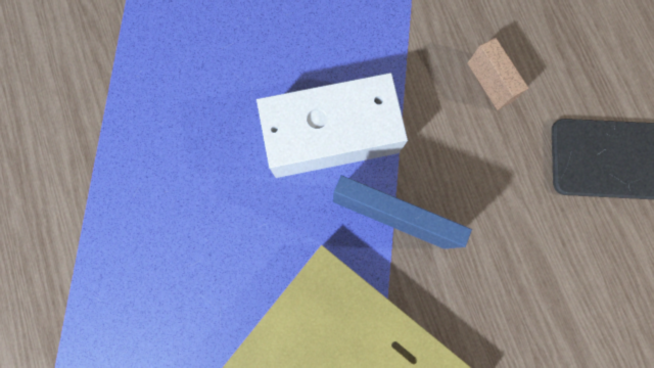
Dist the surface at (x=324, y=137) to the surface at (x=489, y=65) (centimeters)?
16 cm

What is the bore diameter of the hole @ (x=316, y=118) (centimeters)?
2 cm

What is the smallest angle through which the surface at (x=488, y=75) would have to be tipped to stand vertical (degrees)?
0°

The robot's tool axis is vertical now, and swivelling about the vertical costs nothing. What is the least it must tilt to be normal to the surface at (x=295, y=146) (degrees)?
0°

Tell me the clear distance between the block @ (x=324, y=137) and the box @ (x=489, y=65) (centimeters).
9 cm

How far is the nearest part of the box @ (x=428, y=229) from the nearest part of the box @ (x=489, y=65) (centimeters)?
13 cm

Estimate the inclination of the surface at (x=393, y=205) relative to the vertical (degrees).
90°

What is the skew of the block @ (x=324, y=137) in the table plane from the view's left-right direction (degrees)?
12°

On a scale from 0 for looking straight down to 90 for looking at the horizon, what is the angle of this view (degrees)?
9°

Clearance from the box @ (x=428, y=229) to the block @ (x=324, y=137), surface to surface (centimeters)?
2 cm

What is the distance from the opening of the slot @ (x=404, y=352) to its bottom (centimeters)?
1 cm

